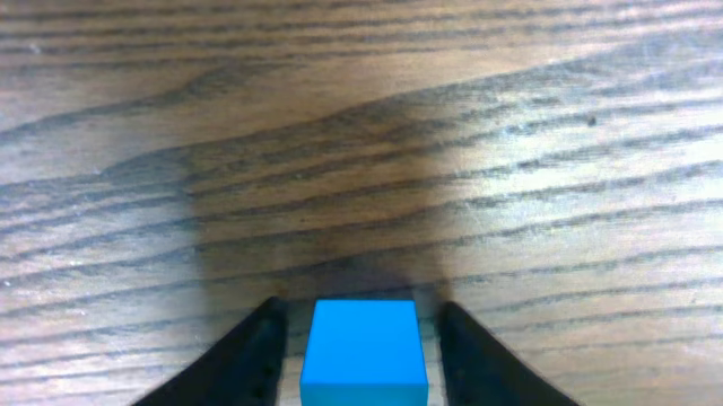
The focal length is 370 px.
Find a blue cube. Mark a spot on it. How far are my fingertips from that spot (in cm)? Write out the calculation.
Where the fingertips would meet: at (361, 320), depth ≈ 9.9 cm
Blue cube: at (365, 371), depth ≈ 7.3 cm
Ahead = object depth - fingertip depth = 7.3 - 9.9 = -2.6 cm
Right of the fingertips ≈ 0.1 cm
Down from the fingertips ≈ 0.2 cm
Distance = sqrt(ahead^2 + right^2 + down^2) = sqrt((-2.6)^2 + 0.1^2 + 0.2^2) = 2.6 cm
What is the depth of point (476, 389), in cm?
7.2
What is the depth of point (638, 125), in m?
0.077
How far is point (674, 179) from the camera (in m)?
0.081
